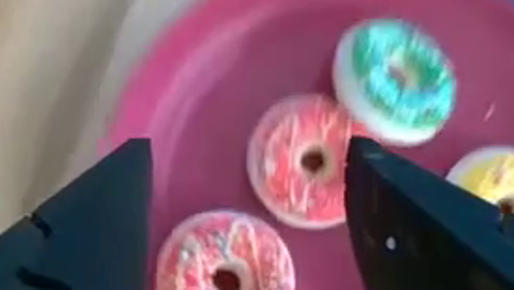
Rotate the picture 90 degrees clockwise: which edge, top or bottom, is the yellow donut at (509,186) now closer to? Return JSON.
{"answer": "bottom"}
If the image is covered over from the bottom upward, is the green-and-white donut at (395,81) hidden before the pink donut at (225,270)? Return JSON.
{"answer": "no"}
From the camera's view, does putting your hand on the left side of the green-and-white donut at (395,81) and pushing move the green-and-white donut at (395,81) toward the pink donut at (225,270)? Return JSON.
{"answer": "no"}
Splitting the picture with one vertical line so the green-and-white donut at (395,81) and the pink-red donut at (299,159) land on different sides, which side gets the green-and-white donut at (395,81): right or left? Return JSON.
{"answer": "right"}
From the camera's view, does putting your hand on the right side of the yellow donut at (509,186) and pushing move the yellow donut at (509,186) toward the pink-red donut at (299,159)? Return JSON.
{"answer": "yes"}
